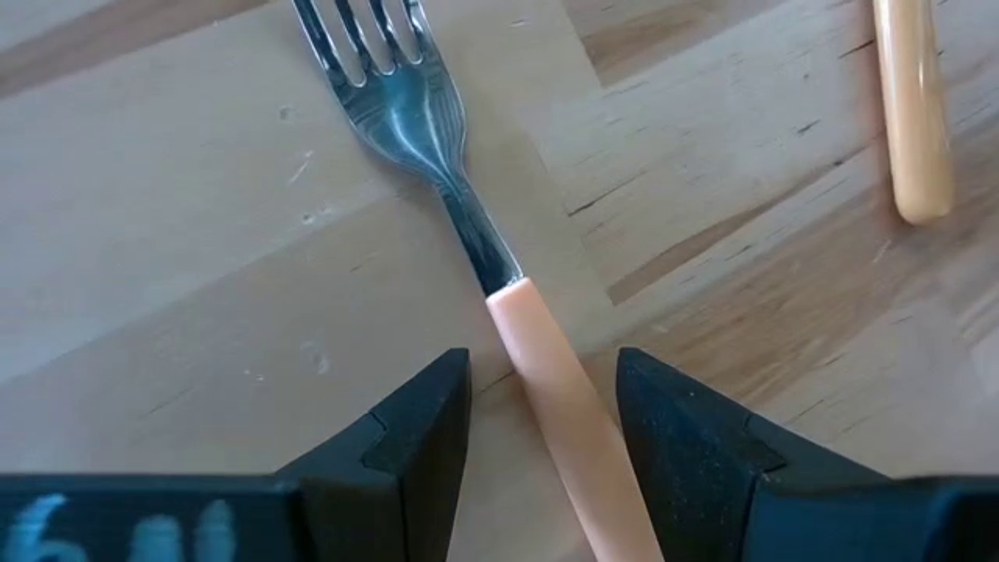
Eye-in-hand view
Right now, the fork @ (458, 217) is 3.9 centimeters from the gripper tips.
